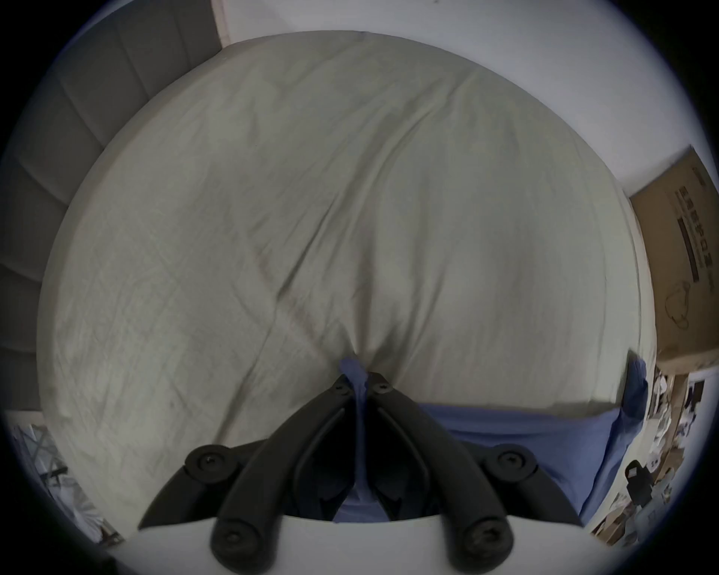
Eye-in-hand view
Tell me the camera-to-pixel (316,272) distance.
10.7 centimeters

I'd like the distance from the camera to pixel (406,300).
11.4 centimeters

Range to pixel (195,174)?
11.9 centimeters

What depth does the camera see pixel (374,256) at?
11.0 centimeters

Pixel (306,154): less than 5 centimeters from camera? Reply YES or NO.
NO

